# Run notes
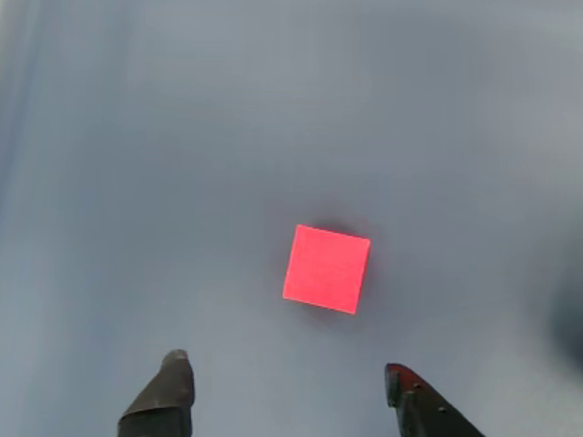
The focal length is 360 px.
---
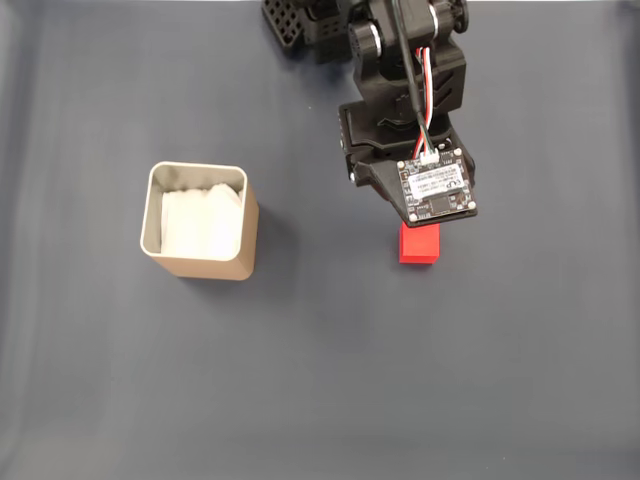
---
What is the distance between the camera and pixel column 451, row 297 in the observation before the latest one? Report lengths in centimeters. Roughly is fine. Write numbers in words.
Sixteen centimetres
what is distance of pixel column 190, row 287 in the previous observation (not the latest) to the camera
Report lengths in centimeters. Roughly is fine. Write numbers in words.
Eighteen centimetres
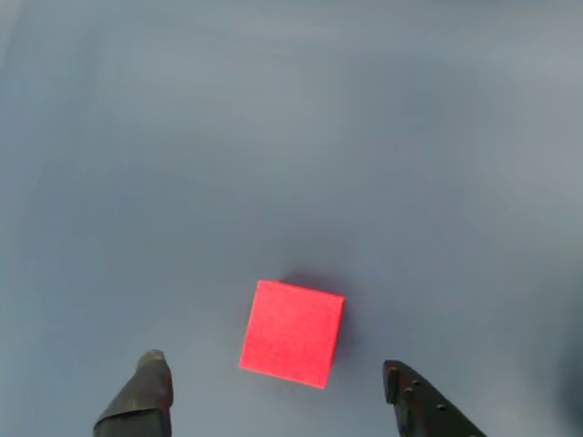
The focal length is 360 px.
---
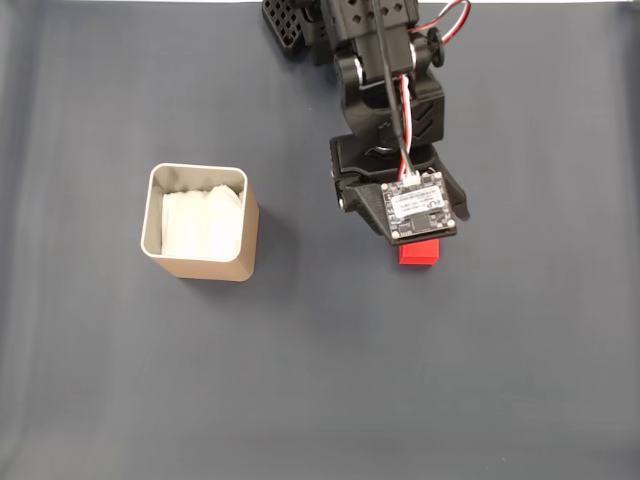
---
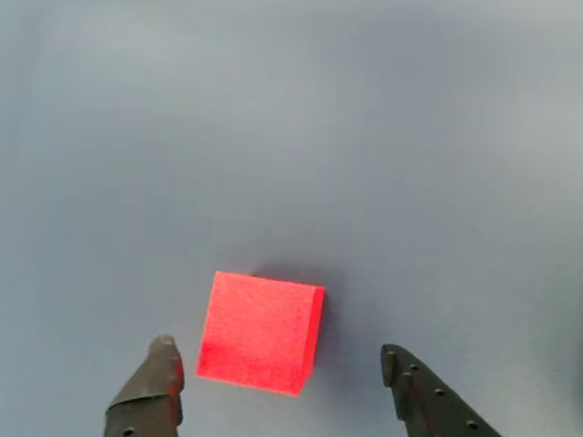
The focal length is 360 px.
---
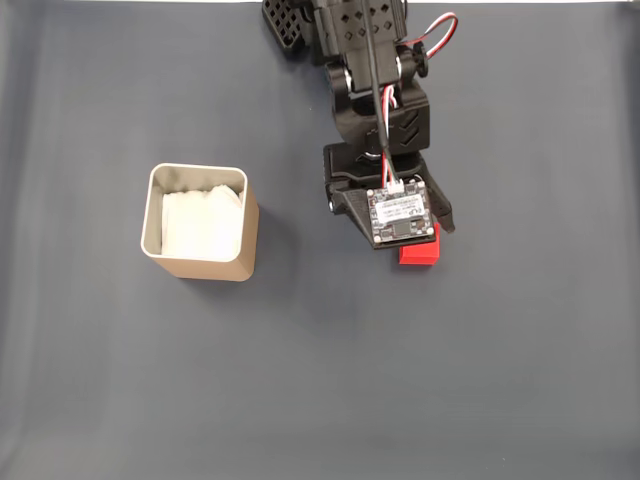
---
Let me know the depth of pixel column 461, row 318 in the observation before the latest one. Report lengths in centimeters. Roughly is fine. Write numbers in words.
Fifteen centimetres
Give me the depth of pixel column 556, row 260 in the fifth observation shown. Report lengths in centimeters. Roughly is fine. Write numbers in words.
Fifteen centimetres
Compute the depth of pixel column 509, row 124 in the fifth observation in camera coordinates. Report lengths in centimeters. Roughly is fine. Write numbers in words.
Sixteen centimetres
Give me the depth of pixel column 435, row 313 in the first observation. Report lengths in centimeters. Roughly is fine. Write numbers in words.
Sixteen centimetres
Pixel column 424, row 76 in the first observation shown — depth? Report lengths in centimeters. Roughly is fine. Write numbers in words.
Seventeen centimetres
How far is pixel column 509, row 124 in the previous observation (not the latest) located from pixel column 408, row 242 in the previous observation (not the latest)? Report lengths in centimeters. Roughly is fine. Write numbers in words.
Seven centimetres
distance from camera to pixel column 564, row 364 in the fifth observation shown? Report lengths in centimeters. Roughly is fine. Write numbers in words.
Fourteen centimetres
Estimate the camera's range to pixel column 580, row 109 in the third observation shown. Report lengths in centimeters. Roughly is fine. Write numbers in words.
Seventeen centimetres
